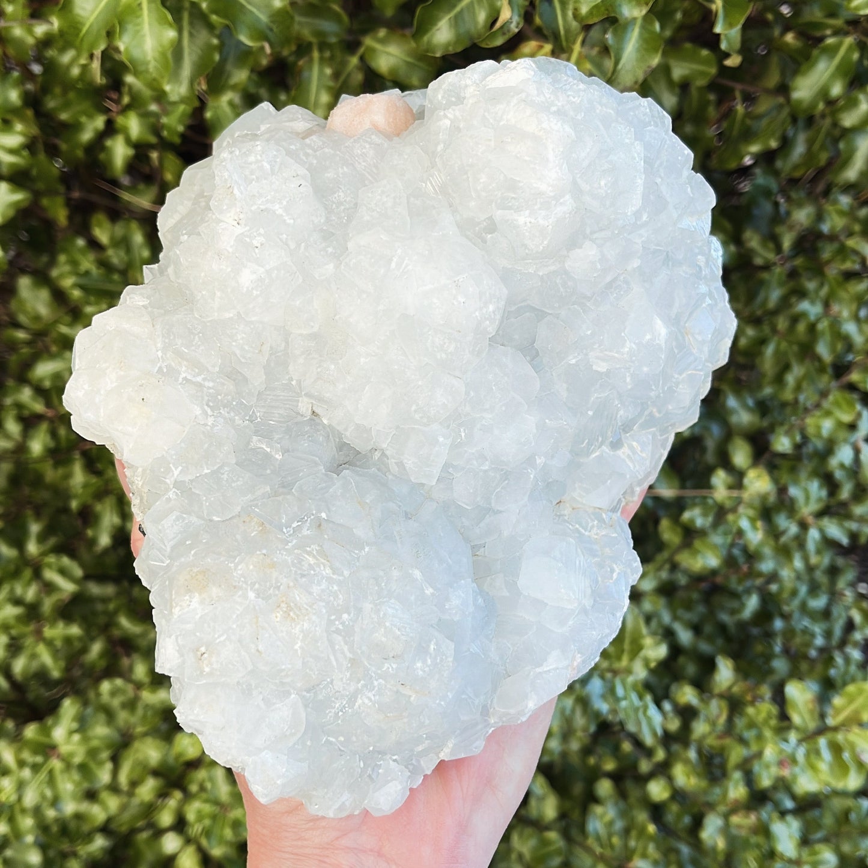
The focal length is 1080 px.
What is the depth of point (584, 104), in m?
0.31
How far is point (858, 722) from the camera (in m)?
0.41
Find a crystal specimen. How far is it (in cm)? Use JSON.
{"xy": [403, 418], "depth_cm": 30.4}
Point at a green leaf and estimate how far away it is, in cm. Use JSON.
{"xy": [824, 74], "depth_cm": 40.2}
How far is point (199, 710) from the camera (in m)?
0.29
